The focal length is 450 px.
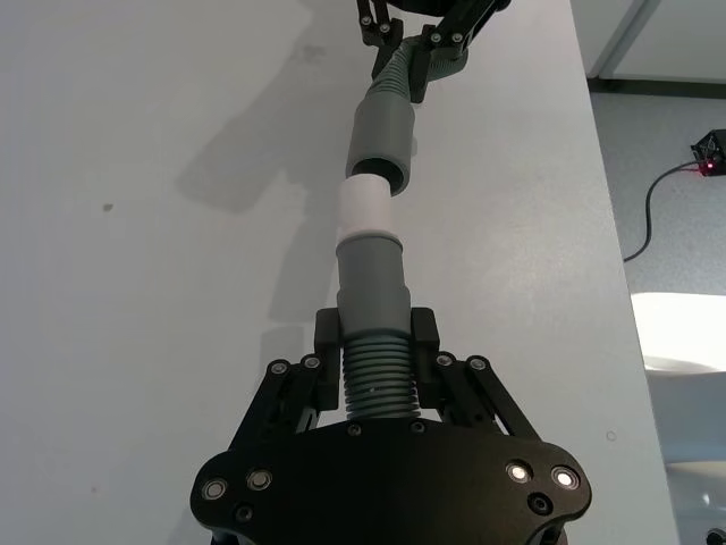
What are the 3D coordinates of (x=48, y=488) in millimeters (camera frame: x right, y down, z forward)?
(-128, 88, 181)

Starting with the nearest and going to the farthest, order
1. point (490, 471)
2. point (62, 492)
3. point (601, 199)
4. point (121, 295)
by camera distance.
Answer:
point (490, 471) → point (62, 492) → point (121, 295) → point (601, 199)

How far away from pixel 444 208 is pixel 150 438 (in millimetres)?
187

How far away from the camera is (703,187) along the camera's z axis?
3.059ft

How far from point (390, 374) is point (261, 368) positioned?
0.084 m

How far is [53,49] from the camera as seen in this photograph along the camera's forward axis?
28.1 cm

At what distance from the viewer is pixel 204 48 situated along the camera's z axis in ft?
0.955

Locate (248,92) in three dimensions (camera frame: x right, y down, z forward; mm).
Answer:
(-71, -114, 280)

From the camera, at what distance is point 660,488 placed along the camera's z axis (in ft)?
0.646

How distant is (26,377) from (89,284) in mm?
49

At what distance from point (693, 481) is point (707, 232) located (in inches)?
23.25

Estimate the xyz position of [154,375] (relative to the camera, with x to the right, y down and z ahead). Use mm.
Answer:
(-95, 46, 204)

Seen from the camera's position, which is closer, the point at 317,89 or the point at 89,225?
the point at 89,225

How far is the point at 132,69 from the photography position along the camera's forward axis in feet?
0.915

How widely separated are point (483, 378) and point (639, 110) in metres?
1.126

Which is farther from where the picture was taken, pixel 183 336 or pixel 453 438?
pixel 183 336

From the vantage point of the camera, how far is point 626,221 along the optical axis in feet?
2.922

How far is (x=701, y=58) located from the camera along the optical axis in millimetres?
915

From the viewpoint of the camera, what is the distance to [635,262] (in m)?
0.859

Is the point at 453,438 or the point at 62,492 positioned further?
the point at 62,492

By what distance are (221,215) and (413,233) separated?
4.13 inches

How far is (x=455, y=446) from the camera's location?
10.6 centimetres

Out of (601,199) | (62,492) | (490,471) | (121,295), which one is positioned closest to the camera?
(490,471)
